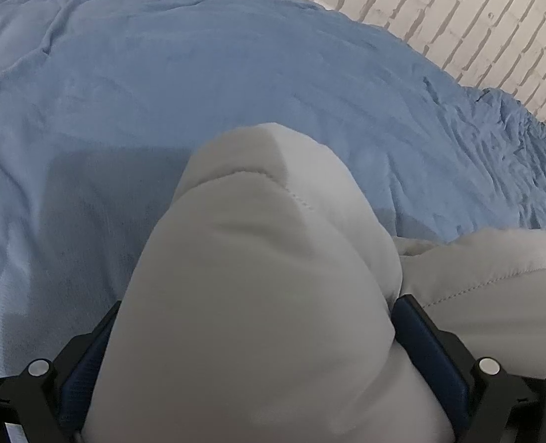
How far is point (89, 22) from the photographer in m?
0.27

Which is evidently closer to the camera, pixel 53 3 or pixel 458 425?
pixel 458 425

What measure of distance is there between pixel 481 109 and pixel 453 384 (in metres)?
1.07

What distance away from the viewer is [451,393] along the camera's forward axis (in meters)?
0.06

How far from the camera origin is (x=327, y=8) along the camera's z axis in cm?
76.8

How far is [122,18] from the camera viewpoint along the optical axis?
30.1cm

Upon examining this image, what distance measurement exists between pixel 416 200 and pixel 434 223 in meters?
0.04

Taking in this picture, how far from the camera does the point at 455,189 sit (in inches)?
17.53

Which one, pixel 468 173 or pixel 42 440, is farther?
pixel 468 173

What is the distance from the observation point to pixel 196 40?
32.3 centimetres

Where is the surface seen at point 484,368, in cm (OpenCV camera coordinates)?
(5.8, 4.0, 6.3)

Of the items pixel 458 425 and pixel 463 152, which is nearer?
pixel 458 425

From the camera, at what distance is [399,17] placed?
29.76 inches

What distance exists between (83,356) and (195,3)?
0.53 meters

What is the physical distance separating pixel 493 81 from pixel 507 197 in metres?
0.61

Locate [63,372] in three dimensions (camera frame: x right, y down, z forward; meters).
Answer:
(-0.055, 0.040, 0.060)

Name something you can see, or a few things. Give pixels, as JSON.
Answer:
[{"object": "padded jacket", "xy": [261, 348]}, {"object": "bedsheet", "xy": [112, 100]}]

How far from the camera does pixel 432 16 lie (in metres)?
0.73
